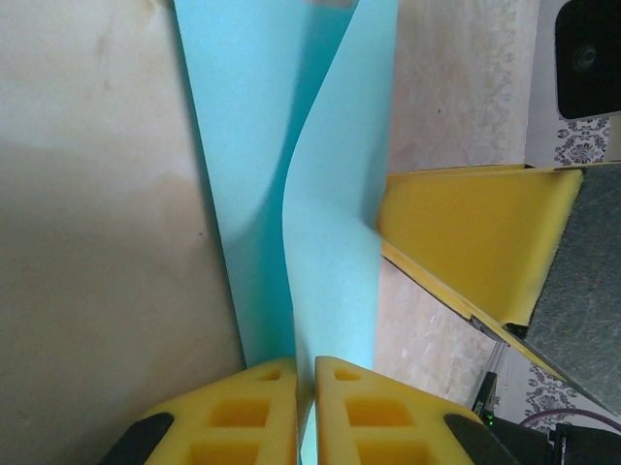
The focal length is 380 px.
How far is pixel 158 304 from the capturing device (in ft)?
0.23

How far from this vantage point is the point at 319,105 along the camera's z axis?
0.307 ft

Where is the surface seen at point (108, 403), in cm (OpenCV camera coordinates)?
(-3.3, 2.8, 6.4)

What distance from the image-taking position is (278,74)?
8.3 centimetres

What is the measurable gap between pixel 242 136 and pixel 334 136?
2.9 cm

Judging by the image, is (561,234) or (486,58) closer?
(561,234)

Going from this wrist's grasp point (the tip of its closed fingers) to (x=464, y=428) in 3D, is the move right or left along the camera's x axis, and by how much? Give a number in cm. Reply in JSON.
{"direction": "right", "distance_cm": 2.5}

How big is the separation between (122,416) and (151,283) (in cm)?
2.4

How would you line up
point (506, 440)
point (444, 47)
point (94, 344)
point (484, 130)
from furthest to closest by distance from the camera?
1. point (506, 440)
2. point (484, 130)
3. point (444, 47)
4. point (94, 344)

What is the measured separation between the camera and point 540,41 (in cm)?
55.5

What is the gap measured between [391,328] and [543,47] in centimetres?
59.0

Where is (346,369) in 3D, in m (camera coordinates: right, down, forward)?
(0.009, 0.029, 0.083)

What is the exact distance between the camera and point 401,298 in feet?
0.58

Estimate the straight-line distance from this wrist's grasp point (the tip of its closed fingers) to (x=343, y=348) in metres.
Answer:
0.03

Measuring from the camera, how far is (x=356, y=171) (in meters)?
0.11

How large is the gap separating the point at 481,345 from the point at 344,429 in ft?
1.29

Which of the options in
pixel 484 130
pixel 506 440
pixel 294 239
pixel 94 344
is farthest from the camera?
pixel 506 440

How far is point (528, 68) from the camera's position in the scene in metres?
0.48

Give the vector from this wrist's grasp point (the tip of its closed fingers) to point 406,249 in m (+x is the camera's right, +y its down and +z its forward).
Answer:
(0.025, -0.031, 0.002)

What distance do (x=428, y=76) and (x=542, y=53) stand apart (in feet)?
1.71

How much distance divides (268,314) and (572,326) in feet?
0.21

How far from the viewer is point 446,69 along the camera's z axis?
0.652 ft

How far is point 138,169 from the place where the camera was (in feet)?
0.21

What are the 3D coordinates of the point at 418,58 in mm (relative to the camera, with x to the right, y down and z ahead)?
(50, -77, 164)

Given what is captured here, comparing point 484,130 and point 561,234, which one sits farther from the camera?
point 484,130

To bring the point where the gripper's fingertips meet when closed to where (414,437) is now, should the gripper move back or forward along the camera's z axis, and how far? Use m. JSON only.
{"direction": "back", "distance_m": 0.035}

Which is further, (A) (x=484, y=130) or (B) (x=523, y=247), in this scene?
(A) (x=484, y=130)
